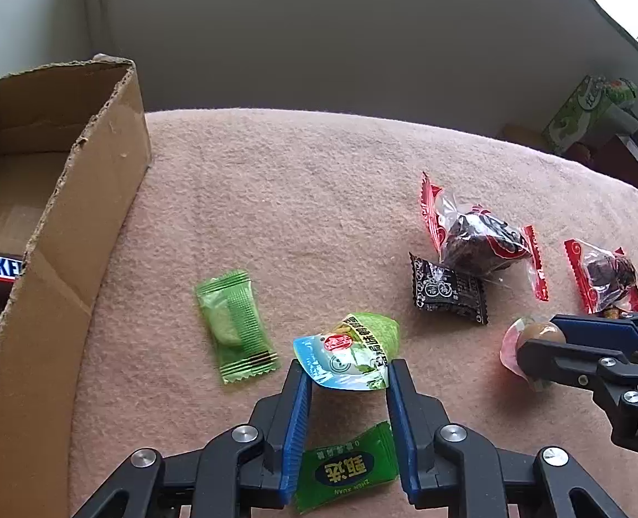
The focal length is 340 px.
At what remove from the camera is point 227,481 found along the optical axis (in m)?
0.059

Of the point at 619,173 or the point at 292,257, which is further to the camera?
the point at 619,173

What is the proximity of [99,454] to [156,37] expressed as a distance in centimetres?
64.2

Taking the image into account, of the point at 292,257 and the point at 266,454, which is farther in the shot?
the point at 292,257

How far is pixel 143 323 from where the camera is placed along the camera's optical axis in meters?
0.131

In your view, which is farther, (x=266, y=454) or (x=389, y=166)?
(x=389, y=166)

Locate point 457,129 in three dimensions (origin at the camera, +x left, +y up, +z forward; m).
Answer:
(-0.339, 0.332, 0.760)

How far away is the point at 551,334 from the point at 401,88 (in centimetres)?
65.8

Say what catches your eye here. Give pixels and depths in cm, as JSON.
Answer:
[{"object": "cardboard box", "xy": [57, 268], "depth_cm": 9.1}, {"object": "green jelly cup", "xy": [349, 353], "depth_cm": 11.2}, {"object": "dark green candy", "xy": [345, 467], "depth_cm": 11.0}, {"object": "pink tabletop", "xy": [273, 179], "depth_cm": 18.0}, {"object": "light green wafer packet", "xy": [233, 326], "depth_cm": 13.4}]

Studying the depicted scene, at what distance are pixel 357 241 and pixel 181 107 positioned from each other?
0.630m

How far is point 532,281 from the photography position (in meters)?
0.159

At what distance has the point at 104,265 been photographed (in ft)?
0.438

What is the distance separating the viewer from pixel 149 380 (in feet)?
0.393

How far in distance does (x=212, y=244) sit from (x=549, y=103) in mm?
913

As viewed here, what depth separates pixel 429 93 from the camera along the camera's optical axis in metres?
0.665

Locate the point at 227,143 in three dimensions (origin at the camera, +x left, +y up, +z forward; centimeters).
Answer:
(5.4, 6.8, 18.8)

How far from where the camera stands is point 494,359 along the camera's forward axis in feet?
0.492

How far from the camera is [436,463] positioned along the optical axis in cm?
6.7
